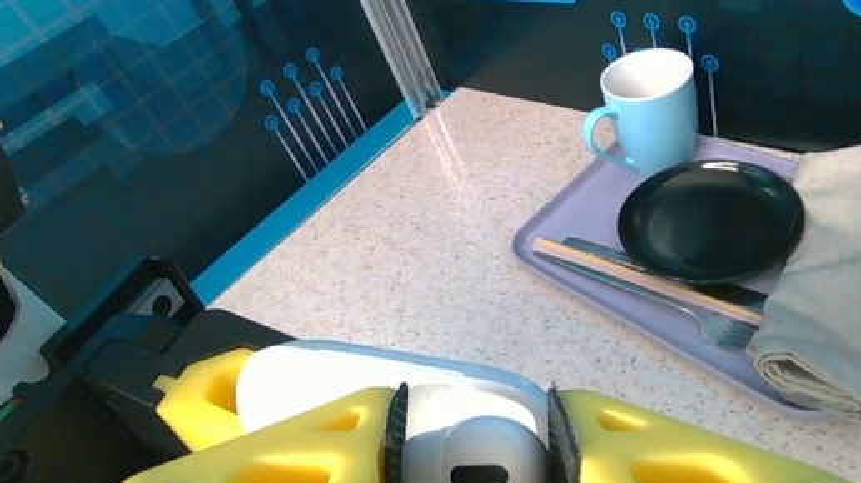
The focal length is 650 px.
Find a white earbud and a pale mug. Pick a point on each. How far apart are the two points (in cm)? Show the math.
White earbud: at (480, 482), depth ≈ 8.3 cm
Pale mug: at (650, 107), depth ≈ 57.0 cm
Offset across the image ≈ 18.8 cm
Depth offset = 57.0 − 8.3 = 48.7 cm
Total distance = √(offset across the image² + depth offset²) = √(18.8² + 48.7²) = 52.2 cm
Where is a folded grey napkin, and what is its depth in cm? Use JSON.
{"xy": [858, 257], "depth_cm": 46.3}
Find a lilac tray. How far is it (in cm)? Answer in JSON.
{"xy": [555, 232], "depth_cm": 61.9}
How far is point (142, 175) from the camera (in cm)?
70.3
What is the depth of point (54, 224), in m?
0.650
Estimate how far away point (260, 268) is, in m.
0.727
